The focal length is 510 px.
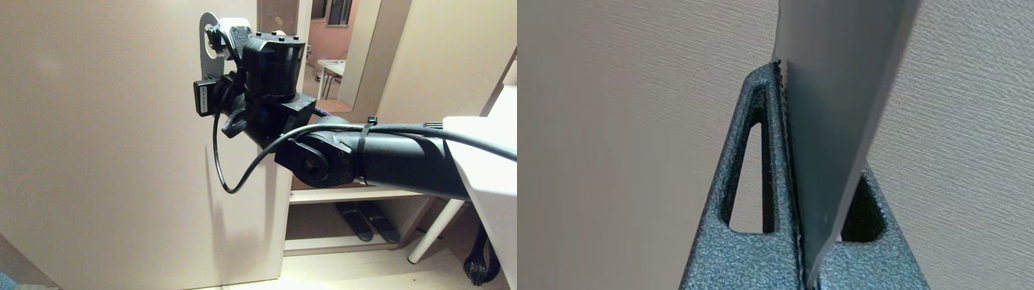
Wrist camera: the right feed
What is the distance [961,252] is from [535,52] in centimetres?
22.0

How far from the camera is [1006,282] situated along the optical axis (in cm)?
19.6

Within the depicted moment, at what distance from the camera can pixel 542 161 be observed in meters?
0.310

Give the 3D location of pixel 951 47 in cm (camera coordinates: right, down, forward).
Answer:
(5.3, -3.0, 15.8)

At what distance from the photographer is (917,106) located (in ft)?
0.571

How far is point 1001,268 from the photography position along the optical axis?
193mm

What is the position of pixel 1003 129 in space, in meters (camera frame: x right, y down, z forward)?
(0.071, -0.005, 0.165)

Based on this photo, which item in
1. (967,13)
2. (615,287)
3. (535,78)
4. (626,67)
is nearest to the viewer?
(967,13)

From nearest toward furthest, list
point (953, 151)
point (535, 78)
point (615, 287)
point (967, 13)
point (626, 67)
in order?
1. point (967, 13)
2. point (953, 151)
3. point (626, 67)
4. point (535, 78)
5. point (615, 287)

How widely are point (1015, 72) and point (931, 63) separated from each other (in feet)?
0.077

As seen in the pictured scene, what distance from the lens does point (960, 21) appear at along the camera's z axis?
15.2 cm

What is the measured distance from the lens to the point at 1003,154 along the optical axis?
16.9 centimetres

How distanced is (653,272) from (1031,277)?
20.9cm

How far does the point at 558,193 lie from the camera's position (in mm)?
321

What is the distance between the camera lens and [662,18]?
20.4 cm

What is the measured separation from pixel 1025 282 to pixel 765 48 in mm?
125

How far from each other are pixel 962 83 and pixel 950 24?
19 mm

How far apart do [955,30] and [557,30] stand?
0.599ft

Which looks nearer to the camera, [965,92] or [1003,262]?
[965,92]

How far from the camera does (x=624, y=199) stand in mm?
287

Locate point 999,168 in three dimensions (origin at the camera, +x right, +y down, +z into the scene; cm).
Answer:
(7.2, 0.7, 17.3)
